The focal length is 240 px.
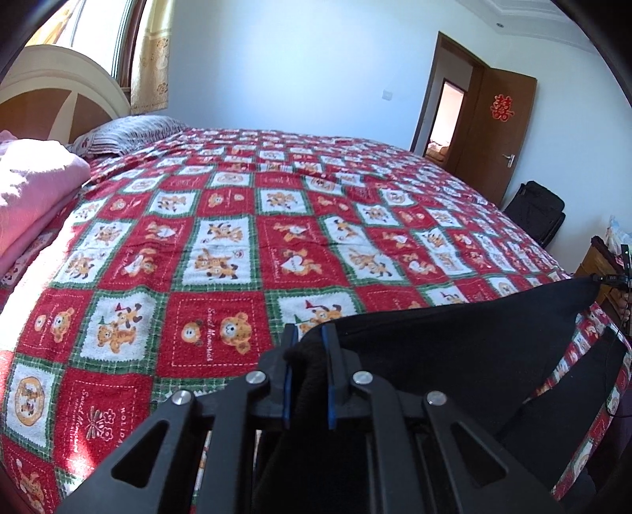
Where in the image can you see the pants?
[454, 356]

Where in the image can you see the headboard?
[59,91]

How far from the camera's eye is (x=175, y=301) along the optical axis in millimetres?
205

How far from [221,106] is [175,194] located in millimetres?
1837

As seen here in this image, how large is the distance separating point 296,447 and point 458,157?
11.088 ft

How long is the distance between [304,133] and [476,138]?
6.755 ft

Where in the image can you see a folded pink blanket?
(36,190)

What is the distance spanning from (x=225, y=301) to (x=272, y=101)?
2.107 metres

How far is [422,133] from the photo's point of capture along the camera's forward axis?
3.551 metres

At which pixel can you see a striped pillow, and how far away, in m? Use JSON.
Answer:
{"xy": [126, 135], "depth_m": 0.614}

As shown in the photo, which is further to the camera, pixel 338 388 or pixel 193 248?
pixel 193 248

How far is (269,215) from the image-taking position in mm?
362

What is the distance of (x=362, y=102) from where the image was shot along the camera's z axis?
1.839 meters

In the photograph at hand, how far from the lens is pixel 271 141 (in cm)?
86.9

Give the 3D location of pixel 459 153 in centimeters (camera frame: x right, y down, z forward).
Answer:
(192.0, -147.3, 236.6)

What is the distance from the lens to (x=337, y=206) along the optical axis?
1.442 ft

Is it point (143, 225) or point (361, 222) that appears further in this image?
point (361, 222)

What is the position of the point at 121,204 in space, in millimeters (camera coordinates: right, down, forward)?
(-336, -117, 327)

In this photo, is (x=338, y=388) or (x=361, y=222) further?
(x=361, y=222)

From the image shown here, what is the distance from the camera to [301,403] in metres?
0.091

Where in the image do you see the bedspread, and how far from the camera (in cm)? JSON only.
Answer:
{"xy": [221, 253], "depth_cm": 27.5}

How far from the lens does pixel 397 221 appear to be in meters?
0.464
